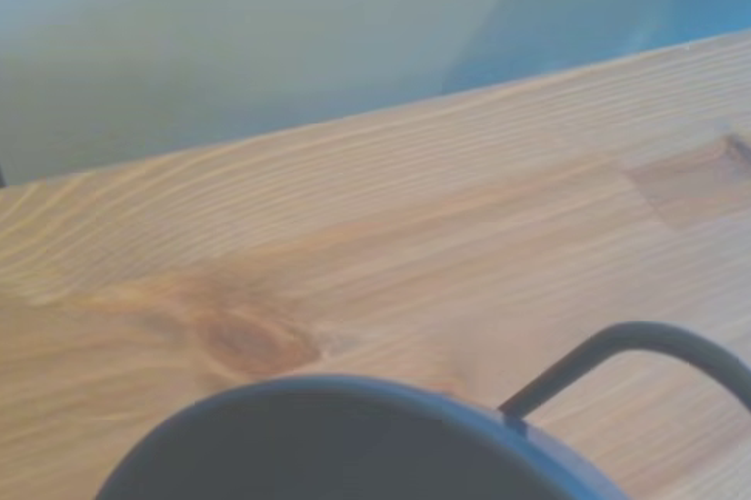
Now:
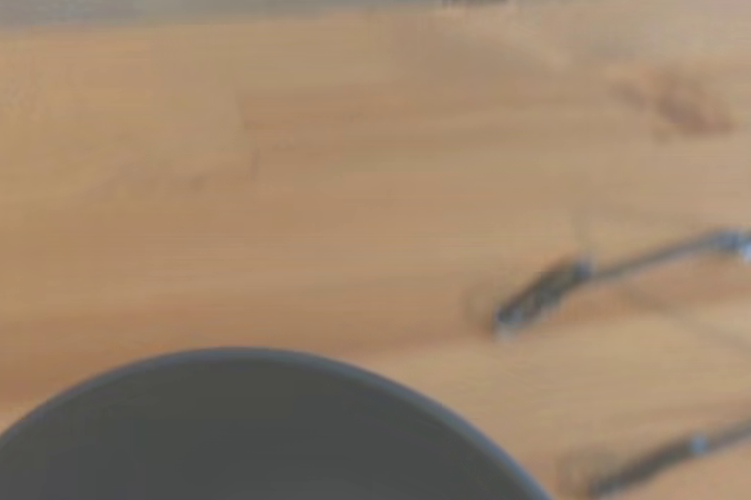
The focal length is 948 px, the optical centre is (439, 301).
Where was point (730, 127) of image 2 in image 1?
[312, 347]
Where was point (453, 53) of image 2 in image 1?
out of view
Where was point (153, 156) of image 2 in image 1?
out of view
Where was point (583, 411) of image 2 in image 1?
out of view
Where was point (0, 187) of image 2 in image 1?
out of view
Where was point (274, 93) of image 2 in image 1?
out of view
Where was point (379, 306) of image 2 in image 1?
out of view
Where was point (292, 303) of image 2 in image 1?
out of view
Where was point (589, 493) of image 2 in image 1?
out of view
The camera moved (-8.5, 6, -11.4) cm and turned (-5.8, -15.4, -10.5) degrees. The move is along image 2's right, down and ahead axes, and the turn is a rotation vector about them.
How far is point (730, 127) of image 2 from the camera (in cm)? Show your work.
In image 1: (312, 347)
Lens distortion: small
Without the rotation = (312, 347) rotated by (5.8, 15.4, 10.5) degrees = (570, 250)
Shift in x = 570 - 730 = -160 px
Pixels from centre = 570 - 439 = 131 px
Depth = (focal length × move right - pixels from centre × move ahead) / shift = (948 × (-8.5) - 131 × (-11.4)) / (-160) = (-8058 - (-1493.4)) / (-160) = -6564.6 / (-160) = 41.0 cm
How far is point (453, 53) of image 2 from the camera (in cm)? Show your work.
In image 1: out of view, so can't triangulate
Depth ≈ 40.9 cm
